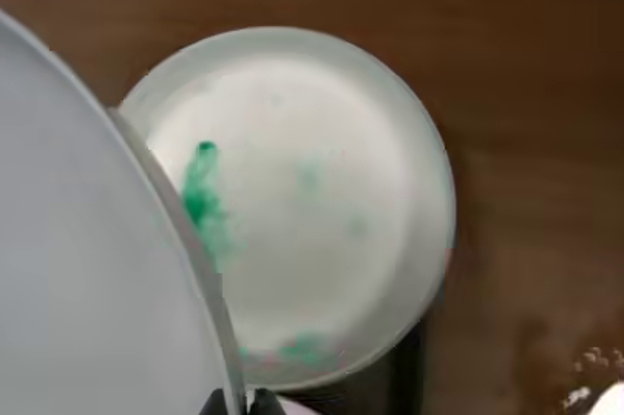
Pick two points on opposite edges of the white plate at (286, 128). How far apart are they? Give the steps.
Real span ≈ 17.8 cm
Opposite edges: (236, 31), (386, 349)
Apparent span = sqrt((386 - 236)^2 + (349 - 31)^2) = 352 px
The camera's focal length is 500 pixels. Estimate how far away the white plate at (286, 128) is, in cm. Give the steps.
Distance = focal length * real span / apparent span = 500 * 17.8 / 352 = 25.3 cm
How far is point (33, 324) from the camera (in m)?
0.13
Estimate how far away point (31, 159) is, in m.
0.12
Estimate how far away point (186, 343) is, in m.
0.11
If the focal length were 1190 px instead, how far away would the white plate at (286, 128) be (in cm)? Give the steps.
Distance = focal length * real span / apparent span = 1190 * 17.8 / 352 = 60.2 cm
